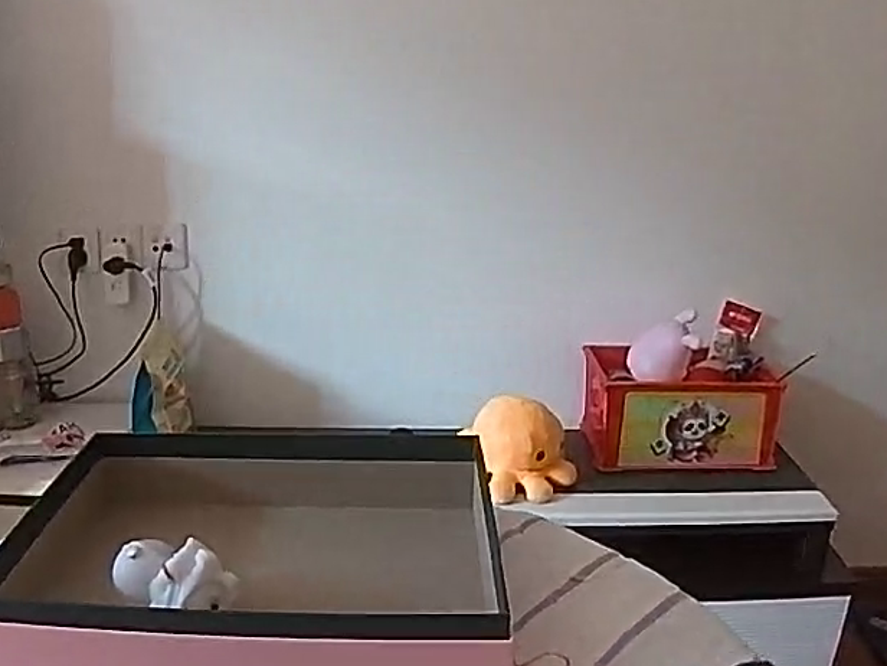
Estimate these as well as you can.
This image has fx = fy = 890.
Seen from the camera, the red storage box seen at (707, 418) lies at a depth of 138.8 cm.
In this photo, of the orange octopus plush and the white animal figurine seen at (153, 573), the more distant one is the orange octopus plush.
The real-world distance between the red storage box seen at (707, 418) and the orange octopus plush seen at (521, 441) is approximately 33.9 cm.
